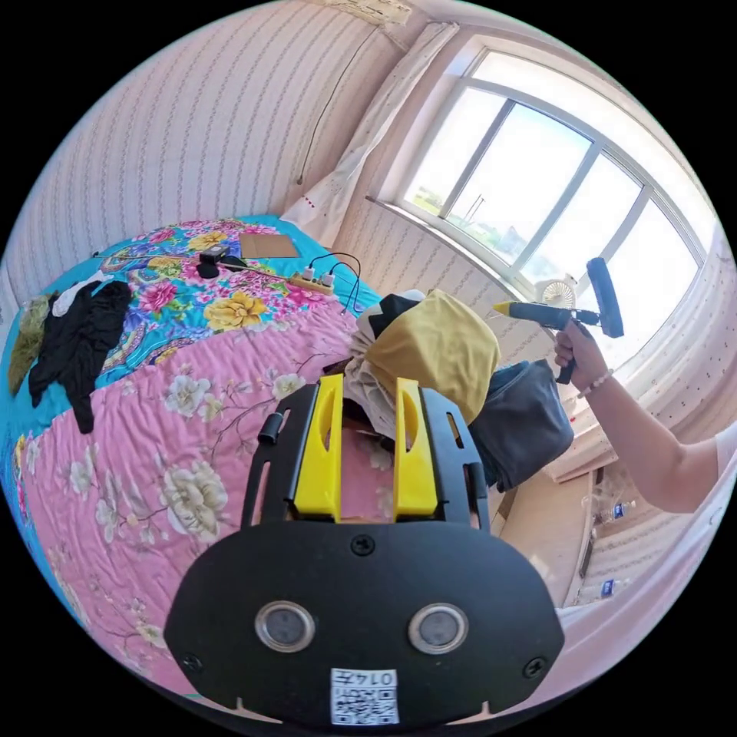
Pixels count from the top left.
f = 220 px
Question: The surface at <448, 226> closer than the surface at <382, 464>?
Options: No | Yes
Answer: No

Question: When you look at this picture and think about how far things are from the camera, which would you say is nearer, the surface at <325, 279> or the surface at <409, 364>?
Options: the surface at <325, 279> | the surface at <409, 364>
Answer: the surface at <409, 364>

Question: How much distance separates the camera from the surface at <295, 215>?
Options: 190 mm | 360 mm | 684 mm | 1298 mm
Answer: 1298 mm

